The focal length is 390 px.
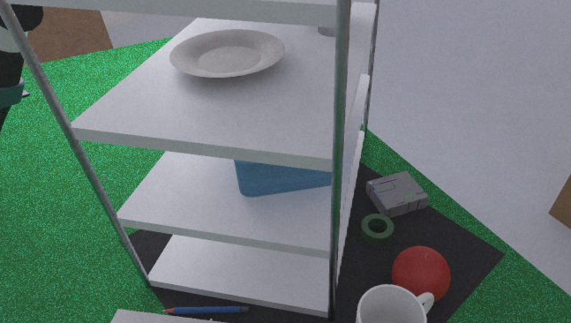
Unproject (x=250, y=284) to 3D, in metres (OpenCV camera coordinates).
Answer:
(-0.050, 0.179, 0.561)

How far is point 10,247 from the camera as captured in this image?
669mm

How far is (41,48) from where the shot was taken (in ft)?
7.66

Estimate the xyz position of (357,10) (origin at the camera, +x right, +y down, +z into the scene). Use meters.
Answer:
(0.122, -0.252, 0.646)

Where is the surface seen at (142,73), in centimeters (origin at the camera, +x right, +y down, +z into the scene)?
(-17.4, -10.7, 49.6)

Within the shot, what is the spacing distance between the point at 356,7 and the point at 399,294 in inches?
18.41

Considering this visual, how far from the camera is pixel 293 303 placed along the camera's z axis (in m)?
0.53

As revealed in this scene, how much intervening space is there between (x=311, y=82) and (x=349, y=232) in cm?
29.1

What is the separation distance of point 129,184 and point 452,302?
609mm

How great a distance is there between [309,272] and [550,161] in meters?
1.90

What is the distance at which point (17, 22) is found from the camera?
0.34 meters

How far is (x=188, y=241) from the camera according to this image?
24.87 inches

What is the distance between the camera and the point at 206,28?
60.4 centimetres

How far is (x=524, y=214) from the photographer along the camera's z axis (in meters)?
1.65

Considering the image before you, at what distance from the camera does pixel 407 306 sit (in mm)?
469

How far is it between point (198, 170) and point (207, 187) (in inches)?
1.58

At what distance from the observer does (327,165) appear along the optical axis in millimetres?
354

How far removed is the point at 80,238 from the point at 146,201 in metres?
0.24
